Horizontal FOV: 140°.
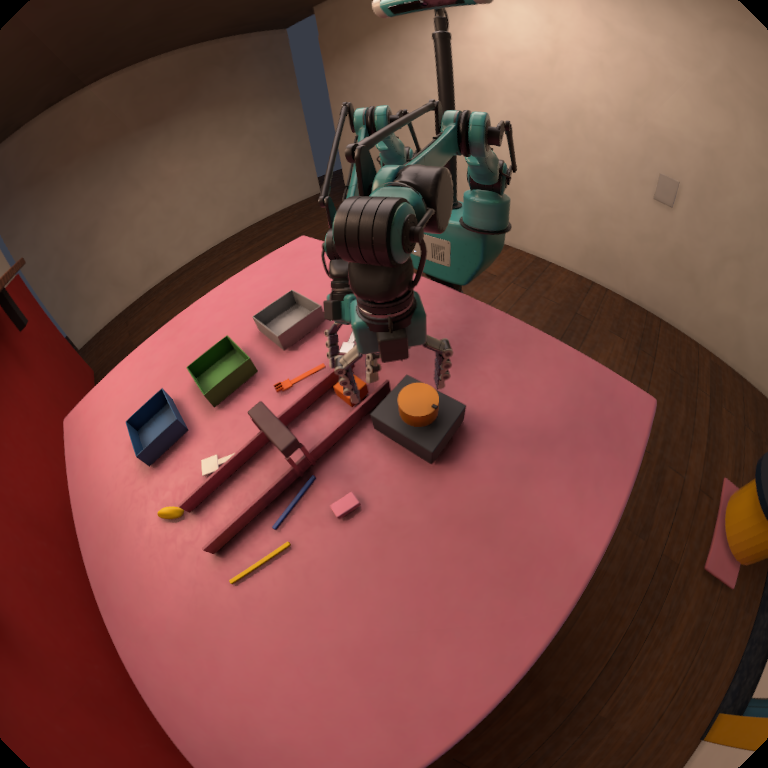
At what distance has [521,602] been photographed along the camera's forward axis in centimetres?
36.2

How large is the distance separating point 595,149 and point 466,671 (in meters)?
2.599

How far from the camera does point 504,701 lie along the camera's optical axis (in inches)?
26.38

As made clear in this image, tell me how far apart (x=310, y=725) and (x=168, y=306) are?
3287 mm

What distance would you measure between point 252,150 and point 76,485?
13.133ft

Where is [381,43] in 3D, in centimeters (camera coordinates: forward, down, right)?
(160.1, -300.3, -2.2)

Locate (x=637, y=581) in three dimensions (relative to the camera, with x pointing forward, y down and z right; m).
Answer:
(0.839, 0.840, 1.078)

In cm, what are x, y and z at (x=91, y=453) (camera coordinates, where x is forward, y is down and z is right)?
(60.7, 19.8, -83.3)

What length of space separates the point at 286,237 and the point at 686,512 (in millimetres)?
3948

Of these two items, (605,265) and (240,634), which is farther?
(605,265)

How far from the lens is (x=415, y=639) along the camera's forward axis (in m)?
0.351

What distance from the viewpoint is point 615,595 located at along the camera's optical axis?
835 millimetres

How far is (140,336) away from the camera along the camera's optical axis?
90.56 inches

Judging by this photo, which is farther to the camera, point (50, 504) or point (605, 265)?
point (605, 265)

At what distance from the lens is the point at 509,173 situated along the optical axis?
0.716 m

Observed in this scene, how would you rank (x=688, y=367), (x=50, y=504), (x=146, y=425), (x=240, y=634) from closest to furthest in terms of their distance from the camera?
(x=240, y=634)
(x=146, y=425)
(x=50, y=504)
(x=688, y=367)

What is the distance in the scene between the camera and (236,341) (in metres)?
0.794

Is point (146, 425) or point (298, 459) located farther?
point (146, 425)

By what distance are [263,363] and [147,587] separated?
1.902 feet

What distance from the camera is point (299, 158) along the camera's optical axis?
340.6 centimetres

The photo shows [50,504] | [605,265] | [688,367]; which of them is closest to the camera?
[50,504]

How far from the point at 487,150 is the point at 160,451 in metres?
0.938

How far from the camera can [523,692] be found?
679 millimetres
